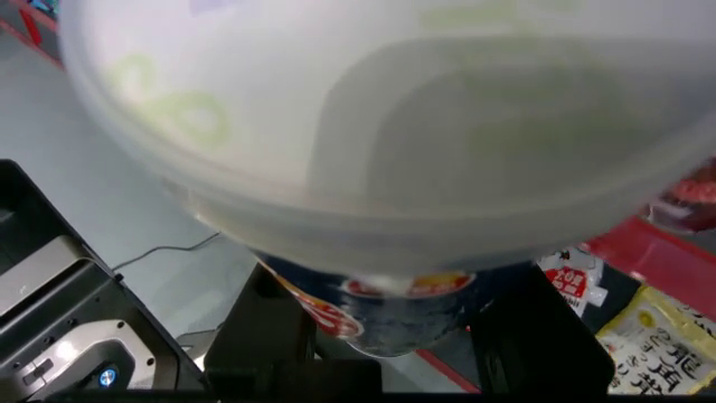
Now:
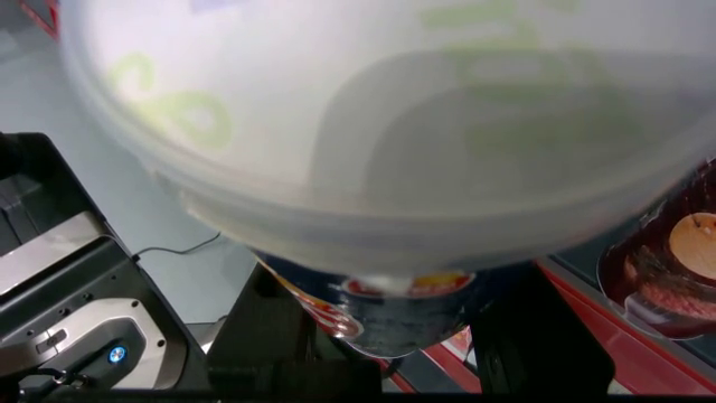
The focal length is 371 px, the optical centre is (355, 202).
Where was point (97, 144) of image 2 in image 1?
[91, 151]
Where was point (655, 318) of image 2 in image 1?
[675, 213]
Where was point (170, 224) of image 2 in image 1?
[174, 222]
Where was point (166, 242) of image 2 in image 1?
[172, 240]
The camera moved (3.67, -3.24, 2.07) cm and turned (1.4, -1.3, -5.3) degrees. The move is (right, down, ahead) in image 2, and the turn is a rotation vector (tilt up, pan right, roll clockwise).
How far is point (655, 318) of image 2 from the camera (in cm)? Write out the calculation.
Same point in image 1: (675, 213)
Lens distortion: small
With the camera's turn undone = (675, 213) rotated by (-1.4, 1.3, 5.3) degrees = (688, 253)
Parallax in y = 253 - 318 = -65 px
Pixels from centre = 253 - 202 = 51 px
Depth = (focal length * move down - pixels from centre * move ahead) / parallax = (371 * (-3.24) - 51 * 2.07) / (-65) = (-1202.04 - 105.57) / (-65) = -1307.61 / (-65) = 20.1 cm
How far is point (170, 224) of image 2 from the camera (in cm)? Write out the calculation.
Same point in image 1: (174, 222)
Lens distortion: small
With the camera's turn undone = (174, 222) rotated by (-1.4, 1.3, 5.3) degrees = (183, 215)
Parallax in x = 183 - 170 = 13 px
Pixels from centre = 183 - 355 = -172 px
Depth = (focal length * move right - pixels from centre * move ahead) / parallax = (371 * 3.67 - (-172) * 2.07) / 13 = (1361.57 - (-356.04)) / 13 = 1717.61 / 13 = 132.1 cm
